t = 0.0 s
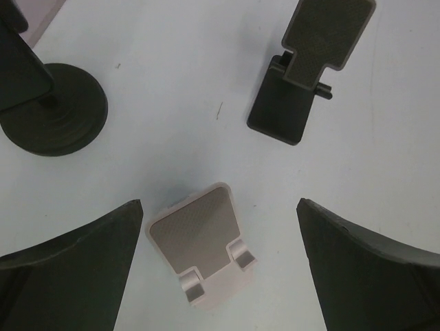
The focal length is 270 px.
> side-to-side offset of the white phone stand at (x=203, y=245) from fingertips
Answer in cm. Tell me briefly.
Something like 1.3 centimetres to the left.
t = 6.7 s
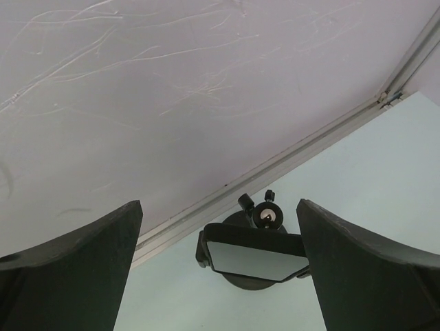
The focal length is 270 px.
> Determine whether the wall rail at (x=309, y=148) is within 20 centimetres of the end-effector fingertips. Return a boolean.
False
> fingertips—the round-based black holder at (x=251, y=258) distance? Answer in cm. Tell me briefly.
Something like 6.0 centimetres.
